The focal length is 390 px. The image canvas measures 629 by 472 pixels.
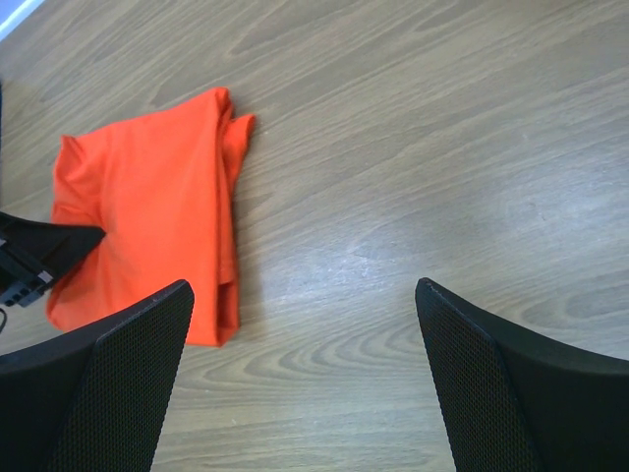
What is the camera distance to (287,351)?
30.4 centimetres

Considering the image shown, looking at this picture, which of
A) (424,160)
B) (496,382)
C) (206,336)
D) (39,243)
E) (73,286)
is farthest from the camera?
(73,286)

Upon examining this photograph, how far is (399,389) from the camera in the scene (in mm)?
262

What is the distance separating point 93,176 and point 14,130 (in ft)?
0.793

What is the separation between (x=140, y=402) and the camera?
4.14 inches

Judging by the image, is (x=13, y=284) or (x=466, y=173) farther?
(x=13, y=284)

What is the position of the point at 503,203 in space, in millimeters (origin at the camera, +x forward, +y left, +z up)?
(242, -118, 22)

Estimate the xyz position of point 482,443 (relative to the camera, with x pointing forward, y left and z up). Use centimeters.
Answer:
(9.1, -3.9, -4.9)

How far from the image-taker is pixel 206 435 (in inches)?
13.14

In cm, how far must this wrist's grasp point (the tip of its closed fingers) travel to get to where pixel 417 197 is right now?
14.8

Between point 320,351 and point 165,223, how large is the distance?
180 mm

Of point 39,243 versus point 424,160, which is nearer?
point 424,160

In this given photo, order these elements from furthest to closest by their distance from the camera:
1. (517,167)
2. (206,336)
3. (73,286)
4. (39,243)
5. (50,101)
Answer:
(50,101) → (73,286) → (39,243) → (206,336) → (517,167)

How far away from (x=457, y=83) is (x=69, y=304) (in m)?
0.405

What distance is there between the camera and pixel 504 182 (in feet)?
0.797

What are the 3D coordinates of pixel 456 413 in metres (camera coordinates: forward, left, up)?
(0.107, -0.039, -0.049)

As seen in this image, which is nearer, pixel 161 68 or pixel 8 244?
pixel 8 244

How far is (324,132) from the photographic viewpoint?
0.304 meters

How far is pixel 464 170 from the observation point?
0.255 m

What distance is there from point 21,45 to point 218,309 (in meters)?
0.520

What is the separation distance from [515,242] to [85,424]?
235 mm

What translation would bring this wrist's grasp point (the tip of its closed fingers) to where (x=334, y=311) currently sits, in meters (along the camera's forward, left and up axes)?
(0.140, -0.019, -0.035)

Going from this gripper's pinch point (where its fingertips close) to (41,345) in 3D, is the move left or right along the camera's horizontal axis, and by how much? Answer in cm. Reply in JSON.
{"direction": "left", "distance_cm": 5.7}

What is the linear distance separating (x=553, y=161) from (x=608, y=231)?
0.050m

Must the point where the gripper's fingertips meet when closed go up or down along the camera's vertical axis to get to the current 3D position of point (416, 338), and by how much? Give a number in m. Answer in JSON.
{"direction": "down", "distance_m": 0.048}

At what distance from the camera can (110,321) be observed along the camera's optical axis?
0.103 metres

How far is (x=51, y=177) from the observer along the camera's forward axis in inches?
18.66
